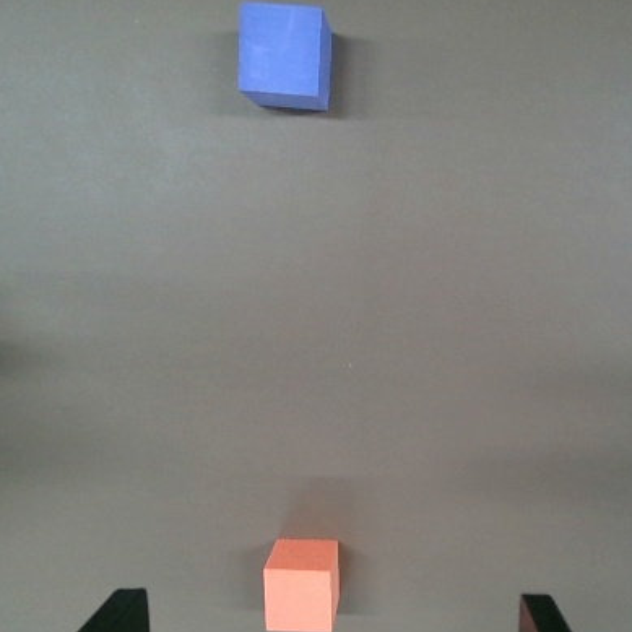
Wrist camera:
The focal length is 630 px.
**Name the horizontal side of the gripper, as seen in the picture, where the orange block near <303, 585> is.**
left

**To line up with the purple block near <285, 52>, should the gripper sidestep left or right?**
left

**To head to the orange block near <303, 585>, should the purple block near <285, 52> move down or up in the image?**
down

